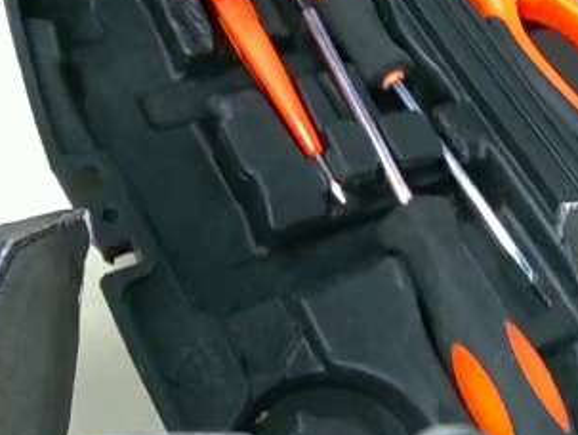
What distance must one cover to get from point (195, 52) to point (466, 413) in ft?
0.471

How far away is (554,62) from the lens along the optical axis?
0.274 metres

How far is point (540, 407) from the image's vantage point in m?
0.201

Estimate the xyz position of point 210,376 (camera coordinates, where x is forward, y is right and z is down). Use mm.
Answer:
(195, -20, 40)

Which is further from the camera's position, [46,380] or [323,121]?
[323,121]

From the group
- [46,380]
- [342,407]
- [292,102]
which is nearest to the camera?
[46,380]

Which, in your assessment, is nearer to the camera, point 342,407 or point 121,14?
point 342,407

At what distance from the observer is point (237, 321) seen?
0.208 meters

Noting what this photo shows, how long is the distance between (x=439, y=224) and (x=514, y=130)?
45 mm

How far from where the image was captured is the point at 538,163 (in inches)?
9.46

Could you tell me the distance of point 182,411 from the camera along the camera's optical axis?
0.189 meters

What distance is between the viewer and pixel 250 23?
0.257 metres

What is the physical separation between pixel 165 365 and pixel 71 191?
0.181 feet

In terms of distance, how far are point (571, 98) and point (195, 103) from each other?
126mm

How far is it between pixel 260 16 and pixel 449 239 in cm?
10.7

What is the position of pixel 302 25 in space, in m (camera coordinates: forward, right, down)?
(0.270, 0.005, -0.068)

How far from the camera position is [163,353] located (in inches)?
7.69

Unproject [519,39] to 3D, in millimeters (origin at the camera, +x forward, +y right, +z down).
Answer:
(266, 81, -62)

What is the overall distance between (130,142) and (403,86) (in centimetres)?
9.3

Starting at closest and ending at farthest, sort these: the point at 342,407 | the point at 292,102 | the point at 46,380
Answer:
the point at 46,380
the point at 342,407
the point at 292,102

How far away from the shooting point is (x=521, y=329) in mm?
218

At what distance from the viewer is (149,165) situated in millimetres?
240
